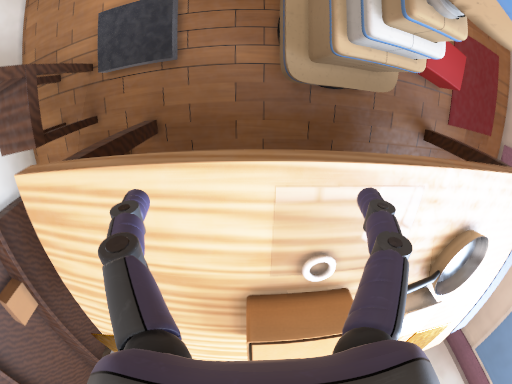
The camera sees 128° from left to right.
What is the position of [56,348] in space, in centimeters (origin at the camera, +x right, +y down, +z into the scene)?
(-137.5, 107.8, 87.3)

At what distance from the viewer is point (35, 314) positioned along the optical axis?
0.798m

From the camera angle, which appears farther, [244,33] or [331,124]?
[331,124]

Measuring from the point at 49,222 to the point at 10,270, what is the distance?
0.937 m

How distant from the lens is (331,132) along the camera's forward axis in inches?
42.42

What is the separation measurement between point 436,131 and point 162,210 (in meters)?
1.502

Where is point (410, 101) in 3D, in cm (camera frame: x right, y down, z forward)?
(85.2, -49.9, 99.4)

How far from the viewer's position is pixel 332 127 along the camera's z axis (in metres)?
1.066

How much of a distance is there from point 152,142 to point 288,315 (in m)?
1.017

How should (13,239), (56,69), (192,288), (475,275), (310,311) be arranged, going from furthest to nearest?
(13,239) → (56,69) → (475,275) → (192,288) → (310,311)

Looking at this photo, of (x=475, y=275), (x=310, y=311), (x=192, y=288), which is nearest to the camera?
(x=310, y=311)

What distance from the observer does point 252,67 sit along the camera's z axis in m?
0.933

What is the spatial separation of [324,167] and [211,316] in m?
0.444

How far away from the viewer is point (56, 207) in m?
0.360

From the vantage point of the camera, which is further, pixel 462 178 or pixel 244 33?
pixel 244 33

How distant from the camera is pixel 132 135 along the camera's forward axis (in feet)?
2.571

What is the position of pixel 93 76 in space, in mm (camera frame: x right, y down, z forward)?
(-854, -607, 883)

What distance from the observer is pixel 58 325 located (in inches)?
33.67

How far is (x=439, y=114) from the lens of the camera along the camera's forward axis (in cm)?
101.8

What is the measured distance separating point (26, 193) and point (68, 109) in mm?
937

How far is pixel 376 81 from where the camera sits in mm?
781

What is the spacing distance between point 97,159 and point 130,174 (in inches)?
4.44

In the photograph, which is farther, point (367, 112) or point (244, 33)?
point (367, 112)
